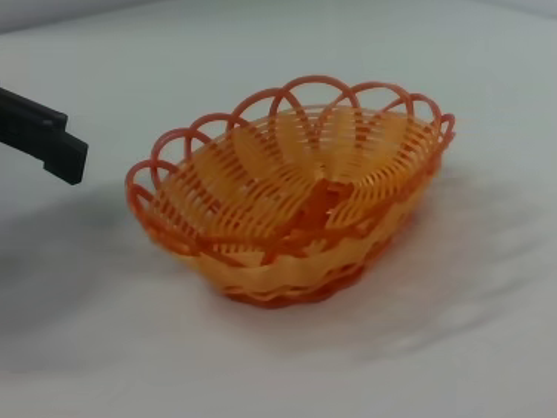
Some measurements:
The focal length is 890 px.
1. What's the camera's distance to the spot at <28, 14>? Reply in plain English.
The camera sees the spot at <28, 14> at a depth of 33.5 inches.
2. Tell me the distance between the camera and the spot at <36, 277>. Reply in plain English.
From where the picture was taken, the spot at <36, 277> is about 16.1 inches away.
3. What depth does the camera see the spot at <299, 349> at? Reply in plain English.
Looking through the camera, the spot at <299, 349> is about 13.3 inches away.
4. Order the spot at <194, 384> and the spot at <400, 242> by distance to the camera: which is closest? Reply in plain English.
Checking the spot at <194, 384> against the spot at <400, 242>, the one with less depth is the spot at <194, 384>.
5. What distance is the spot at <203, 380> from the camera at? Reply in plain English.
The distance from the camera to the spot at <203, 380> comes out to 12.9 inches.
6. depth from camera for the spot at <91, 328>
Reply in plain English.
In camera coordinates, the spot at <91, 328> has a depth of 14.4 inches.
7. What's the distance between the spot at <28, 14> and the spot at <194, 384>? Reply in plain English.
The estimated distance from the spot at <194, 384> to the spot at <28, 14> is 24.3 inches.
